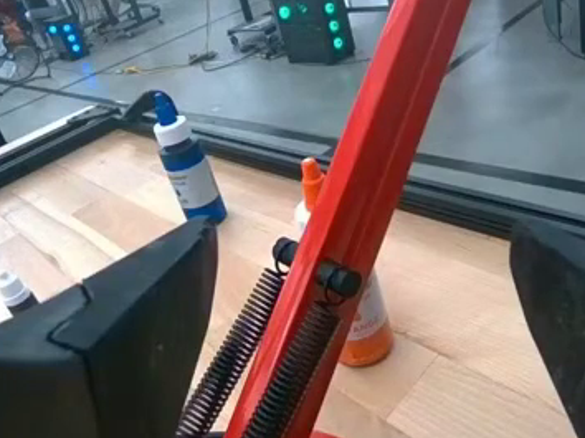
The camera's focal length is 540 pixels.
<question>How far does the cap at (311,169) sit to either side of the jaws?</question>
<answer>1.5 centimeters left.</answer>
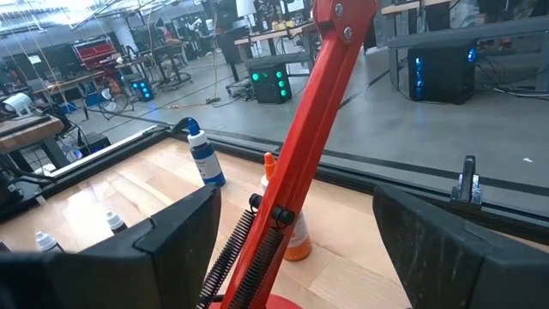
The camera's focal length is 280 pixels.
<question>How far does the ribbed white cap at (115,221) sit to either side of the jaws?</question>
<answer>23.2 centimeters left.</answer>
